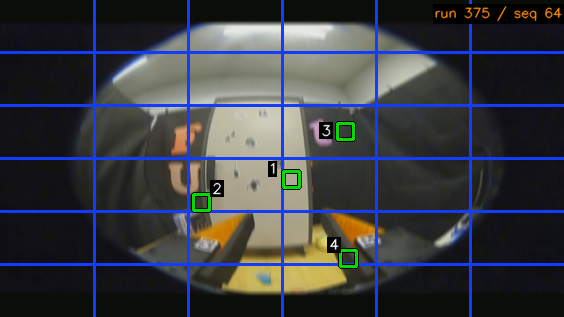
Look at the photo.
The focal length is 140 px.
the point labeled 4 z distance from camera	0.07 meters
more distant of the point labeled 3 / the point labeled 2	the point labeled 3
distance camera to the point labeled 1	0.51 meters
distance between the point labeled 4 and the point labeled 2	1.17 meters
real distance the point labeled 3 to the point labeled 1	1.17 meters
